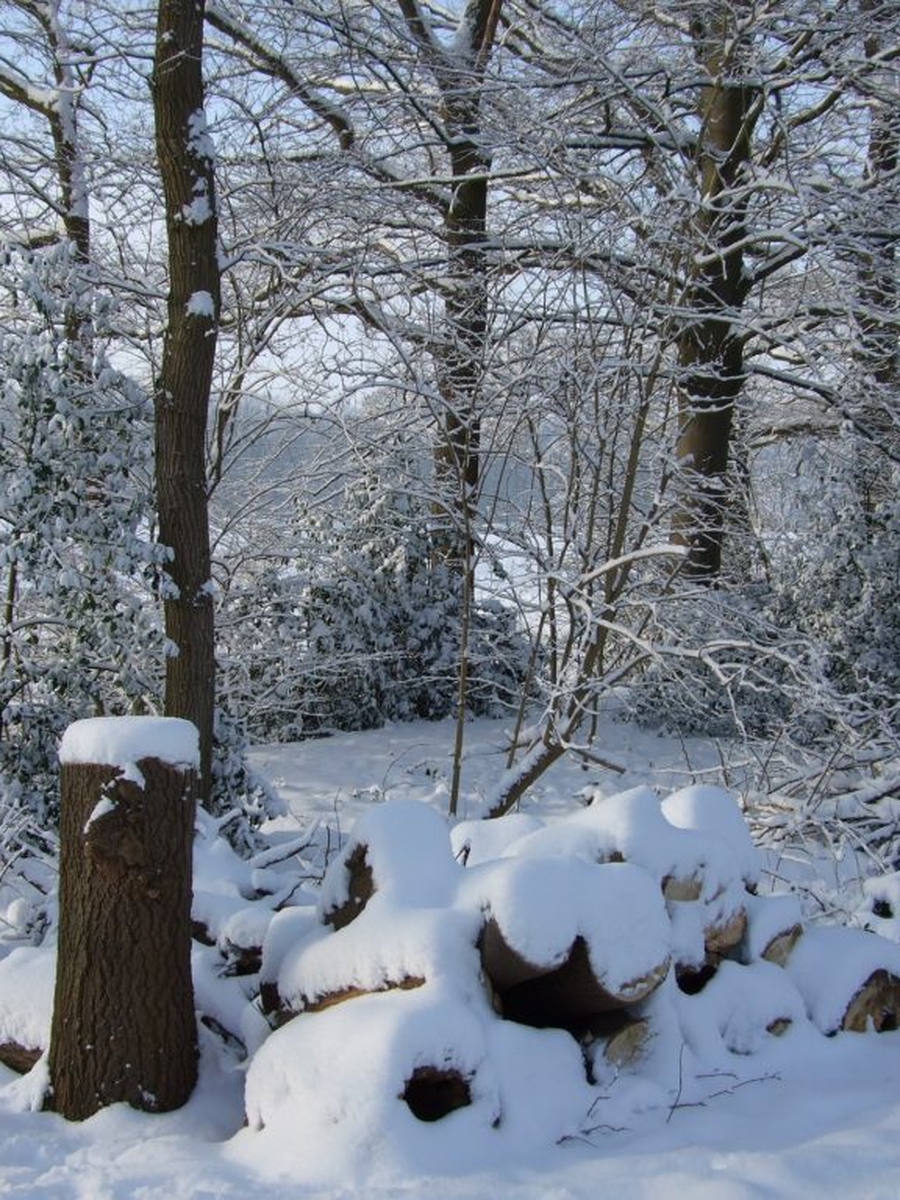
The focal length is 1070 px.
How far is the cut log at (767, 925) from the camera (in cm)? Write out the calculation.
Edges: (776, 894), (776, 964)
Real span ≈ 25.9 cm
Apparent span = 964 - 894 = 70 px
Distance from the camera = focal length * real span / apparent span = 1070 * 25.9 / 70 = 395.9 cm
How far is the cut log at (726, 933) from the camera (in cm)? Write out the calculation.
Edges: (735, 910), (735, 958)
Real span ≈ 17.3 cm
Apparent span = 958 - 910 = 48 px
Distance from the camera = focal length * real span / apparent span = 1070 * 17.3 / 48 = 385.6 cm
